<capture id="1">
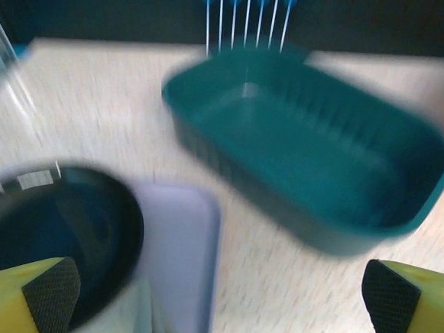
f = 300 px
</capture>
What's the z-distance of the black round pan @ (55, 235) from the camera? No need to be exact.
Around 23 centimetres.
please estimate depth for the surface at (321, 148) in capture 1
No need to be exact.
Around 32 centimetres.
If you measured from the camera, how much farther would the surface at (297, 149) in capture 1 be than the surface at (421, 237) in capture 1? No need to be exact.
Around 6 centimetres.
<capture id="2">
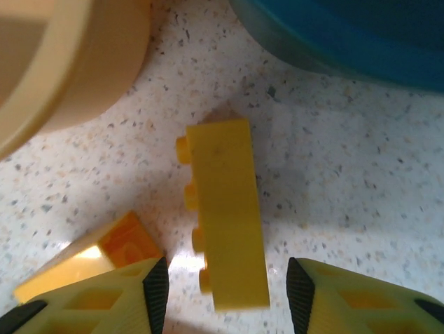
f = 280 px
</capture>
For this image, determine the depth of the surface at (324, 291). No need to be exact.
Around 7 centimetres.
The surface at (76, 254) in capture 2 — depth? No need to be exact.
Around 9 centimetres.
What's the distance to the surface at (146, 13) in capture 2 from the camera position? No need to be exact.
Around 9 centimetres.
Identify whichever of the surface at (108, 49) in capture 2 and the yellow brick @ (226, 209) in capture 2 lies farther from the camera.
The yellow brick @ (226, 209) in capture 2.
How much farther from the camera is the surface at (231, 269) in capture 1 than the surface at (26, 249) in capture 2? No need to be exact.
11 centimetres.
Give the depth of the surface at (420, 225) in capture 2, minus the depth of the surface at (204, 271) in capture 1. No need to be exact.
-11 centimetres.
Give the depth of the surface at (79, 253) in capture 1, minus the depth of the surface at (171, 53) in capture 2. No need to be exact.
12 centimetres.
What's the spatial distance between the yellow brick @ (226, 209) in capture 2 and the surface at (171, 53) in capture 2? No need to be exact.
Around 7 centimetres.
